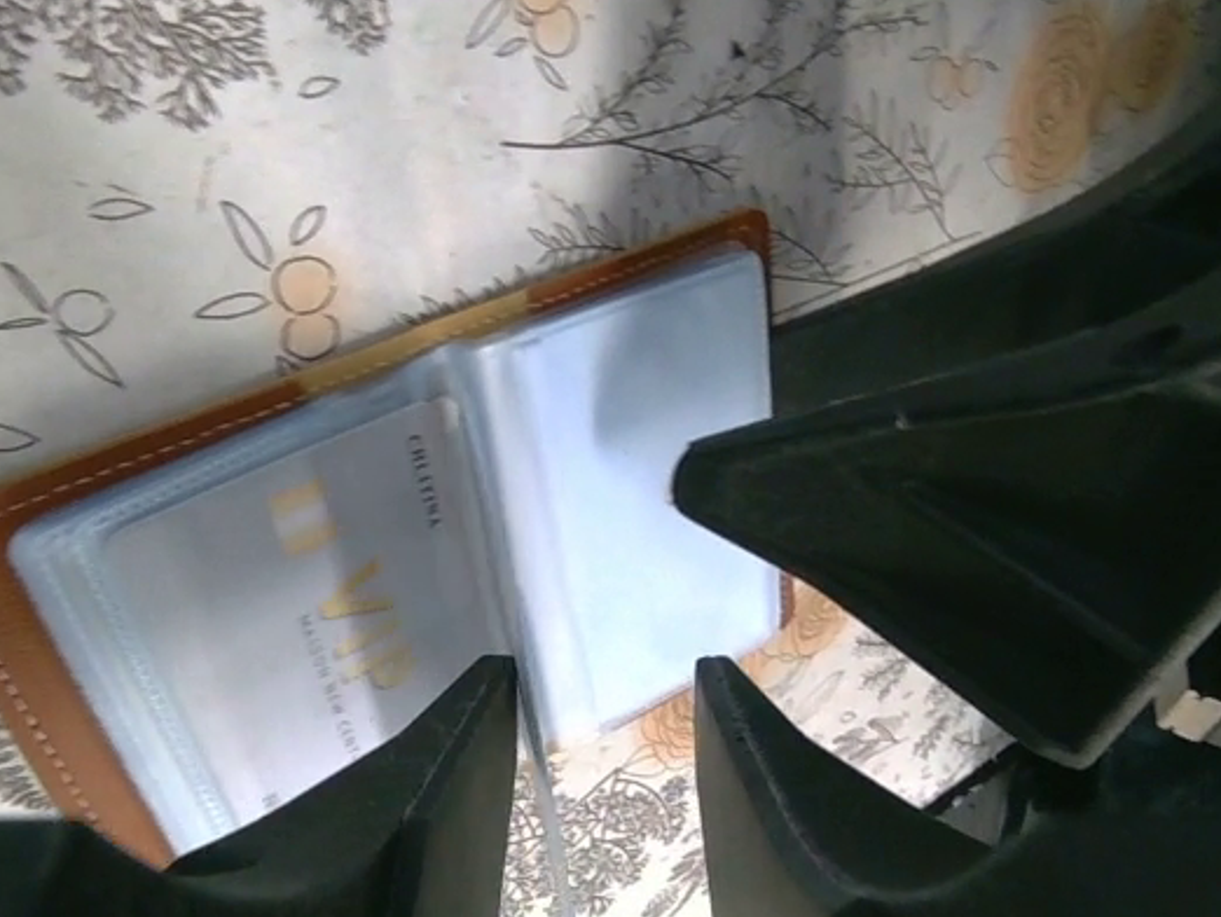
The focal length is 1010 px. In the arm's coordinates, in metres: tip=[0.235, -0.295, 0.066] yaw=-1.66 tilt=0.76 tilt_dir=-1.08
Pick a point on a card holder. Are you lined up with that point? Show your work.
Card holder: at (43, 560)
Spot straight below the gripper: (461, 554)
Gap right in the picture ≈ -0.063 m
Gap up in the picture ≈ 0.019 m
Picture right, in the arm's axes = (cos(yaw), sin(yaw)) = (cos(-1.66), sin(-1.66)) = (-0.089, -0.996)
Picture up, in the arm's axes = (-sin(yaw), cos(yaw)) = (0.996, -0.089)
Move = gap right × picture right + gap up × picture up = -0.063 × (-0.089, -0.996) + 0.019 × (0.996, -0.089) = (0.025, 0.061) m
Goal = tip + move = (0.235, -0.295) + (0.025, 0.061) = (0.260, -0.234) m
Length of the move = √(0.025² + 0.061²) = 0.066 m
Lined up (within 0.02 m)? 0.066 ≥ 0.02, so no
